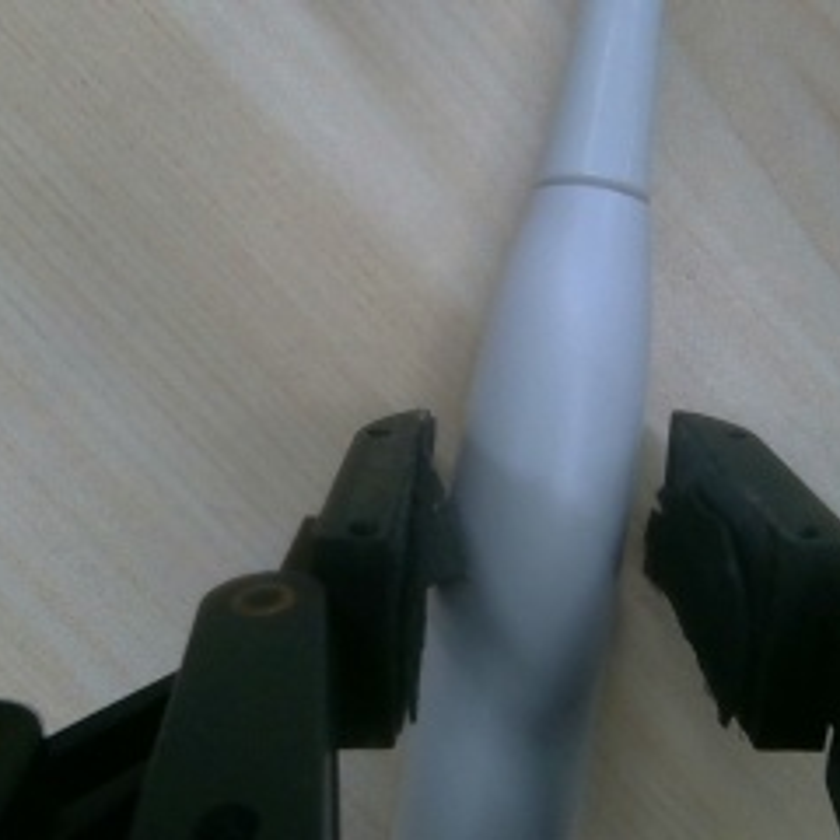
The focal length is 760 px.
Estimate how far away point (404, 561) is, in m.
0.073
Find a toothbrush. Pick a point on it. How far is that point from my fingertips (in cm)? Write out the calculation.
Where the fingertips would meet: at (538, 464), depth ≈ 11.2 cm
Toothbrush: at (544, 481), depth ≈ 8.8 cm
Ahead = object depth − fingertip depth = 8.8 − 11.2 = -2.4 cm
Right of the fingertips ≈ -0.1 cm
Down from the fingertips ≈ 0.1 cm
Straight-line distance = √(ahead² + right² + down²) = √((-2.4)² + (-0.1)² + 0.1²) = 2.4 cm
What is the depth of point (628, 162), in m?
0.112
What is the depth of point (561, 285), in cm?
10.3
